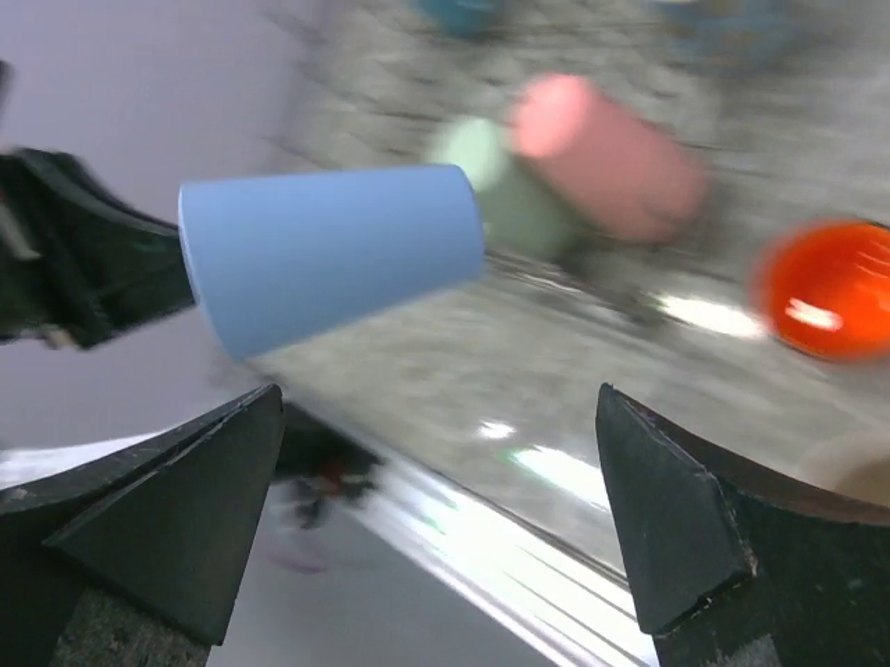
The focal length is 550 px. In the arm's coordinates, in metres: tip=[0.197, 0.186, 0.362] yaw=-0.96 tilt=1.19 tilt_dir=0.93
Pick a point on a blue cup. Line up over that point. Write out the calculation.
Blue cup: pixel (335, 256)
Where the gripper would land: (731, 427)
Offset right in the image ≈ -0.084 m
Offset up in the image ≈ 0.068 m
Image right, in the arm's axes = (cos(yaw), sin(yaw)) = (cos(-0.96), sin(-0.96)) = (0.574, -0.819)
Image up, in the arm's axes = (-sin(yaw), cos(yaw)) = (0.819, 0.574)
Move = offset right × image right + offset up × image up = -0.084 × (0.574, -0.819) + 0.068 × (0.819, 0.574) = (0.007, 0.108) m
New position = tip + move = (0.197, 0.186) + (0.007, 0.108) = (0.204, 0.294) m
Distance to move = √(0.007² + 0.108²) = 0.108 m
Already lined up (within 0.02 m)? 0.108 ≥ 0.02, so no
